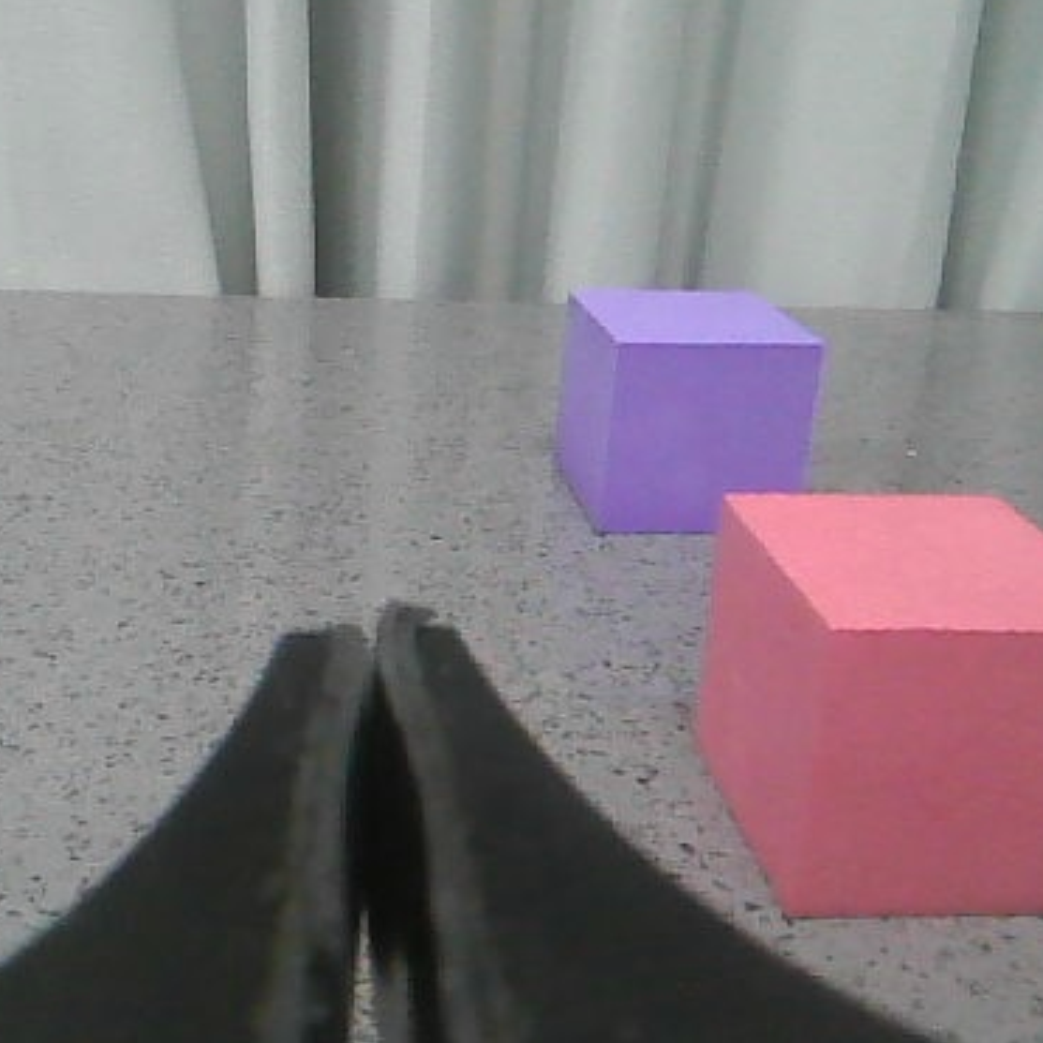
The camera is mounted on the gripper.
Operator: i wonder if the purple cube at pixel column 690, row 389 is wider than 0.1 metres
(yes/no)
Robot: no
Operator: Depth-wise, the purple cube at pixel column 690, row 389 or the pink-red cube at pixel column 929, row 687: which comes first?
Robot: the pink-red cube
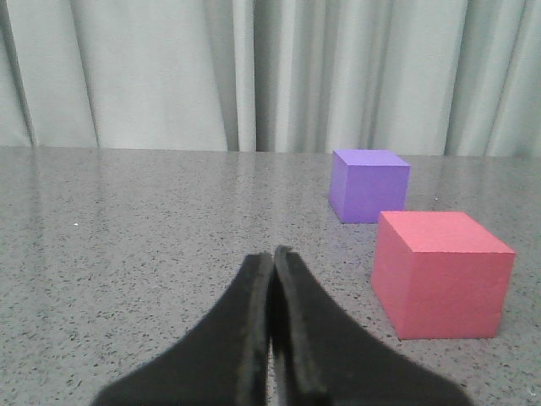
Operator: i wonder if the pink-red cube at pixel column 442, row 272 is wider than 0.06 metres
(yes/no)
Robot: yes
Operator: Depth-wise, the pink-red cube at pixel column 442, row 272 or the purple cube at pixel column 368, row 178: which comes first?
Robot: the pink-red cube
